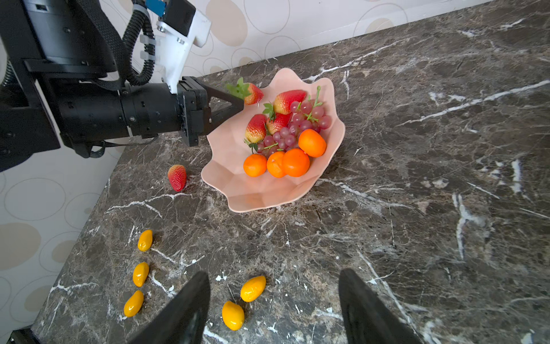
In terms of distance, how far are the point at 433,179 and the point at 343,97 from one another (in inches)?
7.57

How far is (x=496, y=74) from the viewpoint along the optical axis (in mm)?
273

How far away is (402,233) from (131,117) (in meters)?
0.345

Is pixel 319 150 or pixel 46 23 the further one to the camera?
pixel 319 150

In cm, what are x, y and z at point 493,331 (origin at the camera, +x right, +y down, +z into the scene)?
(20.8, 14.5, 18.3)

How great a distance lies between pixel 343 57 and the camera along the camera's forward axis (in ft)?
1.320

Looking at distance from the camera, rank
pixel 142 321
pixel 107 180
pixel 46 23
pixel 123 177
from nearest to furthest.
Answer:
pixel 46 23, pixel 142 321, pixel 123 177, pixel 107 180

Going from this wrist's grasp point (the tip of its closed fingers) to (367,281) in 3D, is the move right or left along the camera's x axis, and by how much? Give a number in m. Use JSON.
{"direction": "right", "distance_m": 0.115}

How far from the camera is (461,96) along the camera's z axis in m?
0.280

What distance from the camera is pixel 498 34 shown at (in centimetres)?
29.4

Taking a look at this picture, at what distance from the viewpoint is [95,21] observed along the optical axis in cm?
16.7

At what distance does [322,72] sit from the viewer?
0.408m

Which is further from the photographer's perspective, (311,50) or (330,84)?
(311,50)

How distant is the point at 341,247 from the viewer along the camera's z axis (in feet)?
0.863

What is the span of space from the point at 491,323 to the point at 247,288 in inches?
10.27

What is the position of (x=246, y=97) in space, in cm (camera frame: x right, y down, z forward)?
(-4.6, -10.7, 30.6)

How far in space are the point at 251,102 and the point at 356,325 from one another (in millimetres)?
296

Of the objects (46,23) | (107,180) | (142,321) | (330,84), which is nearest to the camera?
(46,23)

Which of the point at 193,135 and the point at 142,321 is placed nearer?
the point at 193,135

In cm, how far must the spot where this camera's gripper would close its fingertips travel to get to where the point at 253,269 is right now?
22.8

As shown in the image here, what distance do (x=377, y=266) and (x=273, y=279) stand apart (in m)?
0.141

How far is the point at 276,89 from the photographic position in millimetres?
371

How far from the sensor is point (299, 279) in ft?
0.880

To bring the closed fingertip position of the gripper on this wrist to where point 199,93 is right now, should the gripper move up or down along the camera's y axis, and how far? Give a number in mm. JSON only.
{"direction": "up", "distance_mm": 133}

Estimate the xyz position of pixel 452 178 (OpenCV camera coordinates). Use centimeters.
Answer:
(22.6, 1.0, 24.5)

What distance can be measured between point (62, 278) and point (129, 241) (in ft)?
0.769

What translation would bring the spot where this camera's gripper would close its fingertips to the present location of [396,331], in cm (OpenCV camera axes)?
(3.8, -0.4, -3.5)
